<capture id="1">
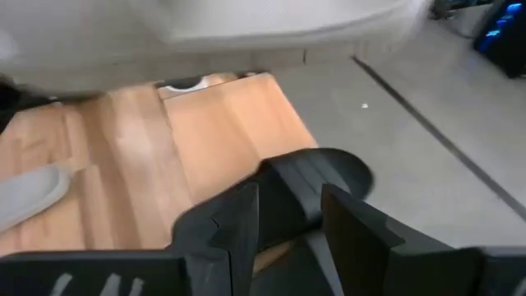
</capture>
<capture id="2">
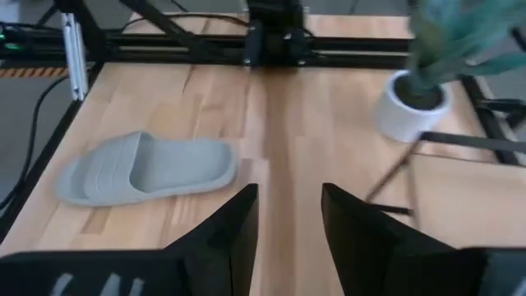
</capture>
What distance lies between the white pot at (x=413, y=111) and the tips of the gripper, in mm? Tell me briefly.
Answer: 357mm in a straight line.
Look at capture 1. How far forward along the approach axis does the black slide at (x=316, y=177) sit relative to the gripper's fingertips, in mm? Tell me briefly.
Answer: About 187mm.
